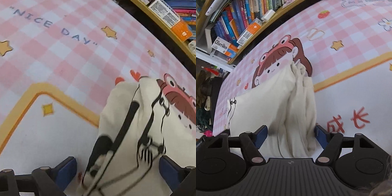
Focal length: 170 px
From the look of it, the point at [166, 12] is 0.402 meters from the camera.
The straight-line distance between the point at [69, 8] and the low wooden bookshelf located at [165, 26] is 0.270 meters.
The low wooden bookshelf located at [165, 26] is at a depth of 0.420 meters.
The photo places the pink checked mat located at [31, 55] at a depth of 0.197 meters.
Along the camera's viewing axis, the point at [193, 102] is 0.370 meters out.
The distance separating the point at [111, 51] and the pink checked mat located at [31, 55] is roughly 0.139 meters.
